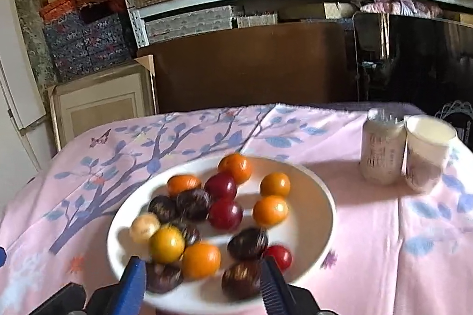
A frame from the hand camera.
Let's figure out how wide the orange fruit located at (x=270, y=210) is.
around 1.6 inches

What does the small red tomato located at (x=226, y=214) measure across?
around 1.4 inches

